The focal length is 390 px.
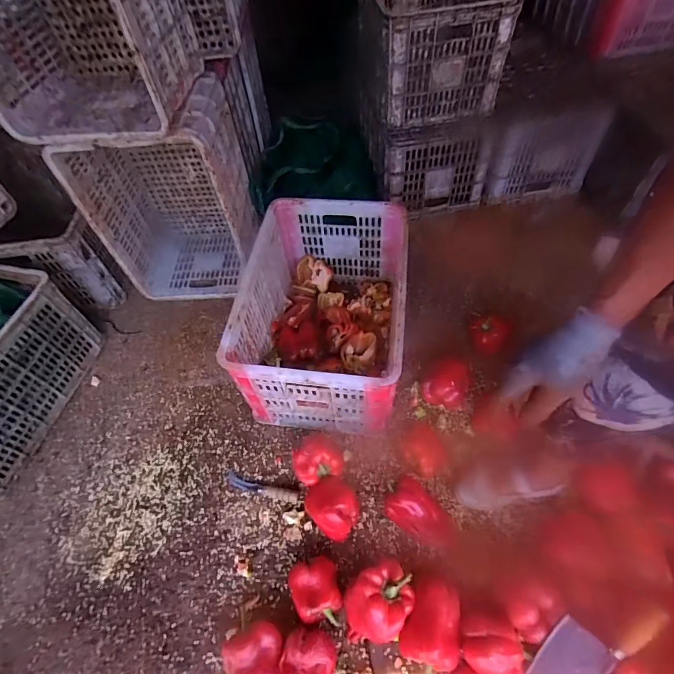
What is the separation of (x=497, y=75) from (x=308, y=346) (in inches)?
37.52

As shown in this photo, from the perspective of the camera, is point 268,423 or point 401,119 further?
point 401,119

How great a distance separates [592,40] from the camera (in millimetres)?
1303

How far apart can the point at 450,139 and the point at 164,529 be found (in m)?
1.324

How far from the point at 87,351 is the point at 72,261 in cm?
25.4

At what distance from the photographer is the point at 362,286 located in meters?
1.241

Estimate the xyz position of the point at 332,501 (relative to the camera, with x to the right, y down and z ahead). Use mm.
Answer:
(-10, 336, 793)

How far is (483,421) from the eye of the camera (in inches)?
36.98

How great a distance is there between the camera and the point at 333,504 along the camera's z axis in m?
0.781

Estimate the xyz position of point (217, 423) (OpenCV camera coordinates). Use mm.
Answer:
(-308, 223, 1003)

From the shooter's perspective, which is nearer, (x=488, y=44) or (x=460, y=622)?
(x=460, y=622)

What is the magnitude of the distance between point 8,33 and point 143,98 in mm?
268

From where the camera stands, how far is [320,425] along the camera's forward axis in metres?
0.954

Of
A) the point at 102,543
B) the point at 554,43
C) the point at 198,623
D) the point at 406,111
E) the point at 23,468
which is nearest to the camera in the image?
the point at 198,623

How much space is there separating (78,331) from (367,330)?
801 mm

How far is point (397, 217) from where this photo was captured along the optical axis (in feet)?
3.333

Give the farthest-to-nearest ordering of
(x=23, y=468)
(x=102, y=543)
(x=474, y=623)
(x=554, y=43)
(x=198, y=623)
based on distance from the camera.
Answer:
1. (x=554, y=43)
2. (x=23, y=468)
3. (x=102, y=543)
4. (x=198, y=623)
5. (x=474, y=623)

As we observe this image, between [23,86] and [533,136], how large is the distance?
137.9 centimetres

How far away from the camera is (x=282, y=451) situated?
37.55 inches

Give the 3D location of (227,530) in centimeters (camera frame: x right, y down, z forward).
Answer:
(-24.3, 42.9, 86.2)

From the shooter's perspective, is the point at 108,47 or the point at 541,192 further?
the point at 541,192

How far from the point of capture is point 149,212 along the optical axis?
4.115 ft

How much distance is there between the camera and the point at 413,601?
68.8cm
